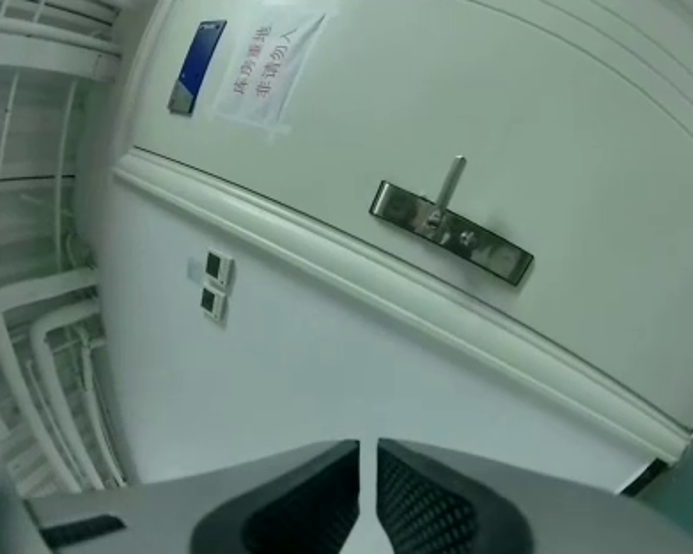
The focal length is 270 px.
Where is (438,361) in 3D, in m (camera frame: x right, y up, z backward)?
(0.201, -0.184, -0.542)

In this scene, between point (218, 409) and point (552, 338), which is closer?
point (552, 338)

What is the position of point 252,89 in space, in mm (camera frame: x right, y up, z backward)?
(-224, 446, -565)

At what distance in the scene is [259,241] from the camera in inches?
23.85

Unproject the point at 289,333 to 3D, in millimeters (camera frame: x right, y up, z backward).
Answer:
(-143, -140, -653)

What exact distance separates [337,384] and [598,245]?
65.7 centimetres

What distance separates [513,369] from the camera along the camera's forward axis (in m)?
0.47

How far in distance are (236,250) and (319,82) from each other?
0.43 m

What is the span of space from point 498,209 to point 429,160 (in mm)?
159

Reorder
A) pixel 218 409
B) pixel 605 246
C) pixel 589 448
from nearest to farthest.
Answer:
1. pixel 605 246
2. pixel 589 448
3. pixel 218 409

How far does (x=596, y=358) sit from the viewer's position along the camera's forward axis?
423 millimetres

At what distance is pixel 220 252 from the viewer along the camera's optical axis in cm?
67.9

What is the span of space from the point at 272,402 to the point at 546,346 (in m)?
0.73

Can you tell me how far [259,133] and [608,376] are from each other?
3.201ft

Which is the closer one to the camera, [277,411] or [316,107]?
[316,107]

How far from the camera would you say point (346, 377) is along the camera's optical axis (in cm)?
62.2

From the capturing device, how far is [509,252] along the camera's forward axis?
45.4 centimetres

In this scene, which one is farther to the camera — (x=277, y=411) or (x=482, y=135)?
(x=277, y=411)

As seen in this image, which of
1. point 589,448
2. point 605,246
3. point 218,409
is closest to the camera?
point 605,246

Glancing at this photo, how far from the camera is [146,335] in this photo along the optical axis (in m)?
0.89

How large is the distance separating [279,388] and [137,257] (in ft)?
2.23

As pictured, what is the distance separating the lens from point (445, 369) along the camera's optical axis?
1.768ft

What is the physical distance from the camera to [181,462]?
103.4 centimetres
